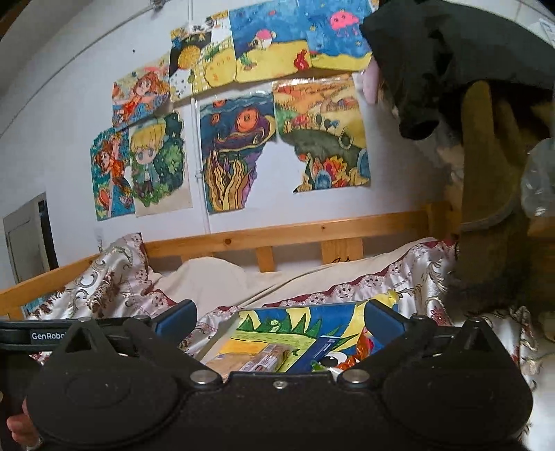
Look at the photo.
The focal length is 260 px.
Q1. What's the camera's distance to the spot at pixel 411,172?
A1. Measured from the camera, the spot at pixel 411,172 is 27.7 inches away.

Q2. depth from camera for the spot at pixel 298,328
A2. From where the picture was taken, the spot at pixel 298,328 is about 20.3 inches away.

Q3. Roughly how much farther back than the spot at pixel 484,231 is the spot at pixel 382,206?
A3. Relative to the spot at pixel 484,231, the spot at pixel 382,206 is further back by 18.2 inches.

Q4. How far apart are the spot at pixel 484,231 and the spot at pixel 382,206 in real space, point to point?
A4. distance from the spot at pixel 484,231 to the spot at pixel 382,206 is roughly 18.5 inches

Q5. How far is the spot at pixel 438,106 away from the spot at pixel 74,180?
A5. The actual distance between the spot at pixel 438,106 and the spot at pixel 74,180 is close to 54.2 inches.

